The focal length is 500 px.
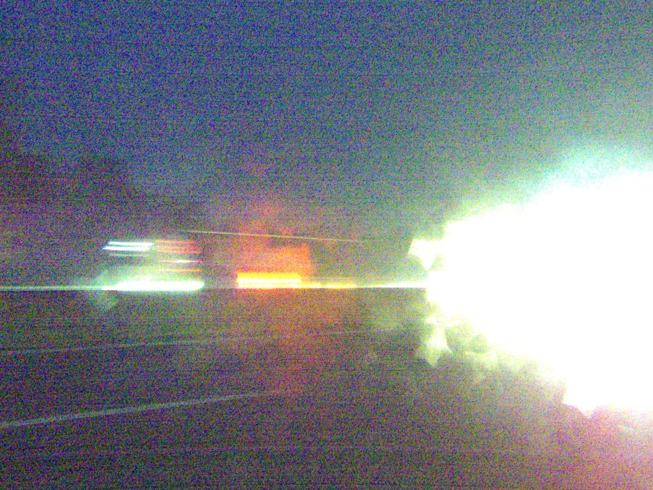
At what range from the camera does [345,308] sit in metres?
12.0

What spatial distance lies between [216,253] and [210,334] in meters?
21.8

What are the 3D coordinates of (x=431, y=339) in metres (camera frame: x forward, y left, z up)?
(9.47, -2.01, -1.73)

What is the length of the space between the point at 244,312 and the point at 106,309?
2749 mm

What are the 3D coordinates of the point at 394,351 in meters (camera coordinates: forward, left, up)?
(8.35, -1.16, -1.73)

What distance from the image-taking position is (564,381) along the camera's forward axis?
19.8ft

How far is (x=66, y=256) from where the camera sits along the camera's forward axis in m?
49.3

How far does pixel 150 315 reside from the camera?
9.75 m

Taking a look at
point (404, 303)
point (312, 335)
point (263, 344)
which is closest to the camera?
point (263, 344)

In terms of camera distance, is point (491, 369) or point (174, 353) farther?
point (174, 353)

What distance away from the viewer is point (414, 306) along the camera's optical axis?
42.8 ft

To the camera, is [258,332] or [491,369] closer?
[491,369]

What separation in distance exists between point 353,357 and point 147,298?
4500 millimetres

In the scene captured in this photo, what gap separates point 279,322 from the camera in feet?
35.7

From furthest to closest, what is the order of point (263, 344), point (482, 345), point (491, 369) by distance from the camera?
point (482, 345)
point (263, 344)
point (491, 369)

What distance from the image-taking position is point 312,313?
11451 mm

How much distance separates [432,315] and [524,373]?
635 centimetres

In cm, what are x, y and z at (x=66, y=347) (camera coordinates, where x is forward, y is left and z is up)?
(811, 425, -161)

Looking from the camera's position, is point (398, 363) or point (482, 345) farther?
point (482, 345)

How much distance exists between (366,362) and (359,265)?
95.3 ft

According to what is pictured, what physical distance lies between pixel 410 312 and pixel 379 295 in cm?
102

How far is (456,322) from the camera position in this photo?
12664mm

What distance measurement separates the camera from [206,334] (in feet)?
31.8
